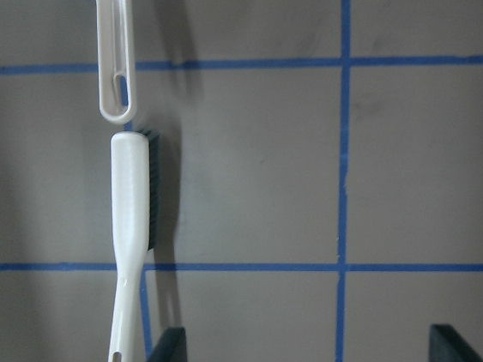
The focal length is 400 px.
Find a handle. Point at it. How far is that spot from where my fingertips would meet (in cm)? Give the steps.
Where the fingertips would meet: at (306, 337), depth ≈ 16.0 cm
Handle: at (113, 0), depth ≈ 36.4 cm
Forward = object depth - fingertip depth = 36.4 - 16.0 = 20.4 cm
Right of the fingertips ≈ -16.4 cm
Down from the fingertips ≈ -23.4 cm
Total distance = sqrt(forward^2 + right^2 + down^2) = sqrt(20.4^2 + (-16.4)^2 + (-23.4)^2) = 35.1 cm
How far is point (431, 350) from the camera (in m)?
0.143
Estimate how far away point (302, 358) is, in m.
0.505
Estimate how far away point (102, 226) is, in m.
0.480
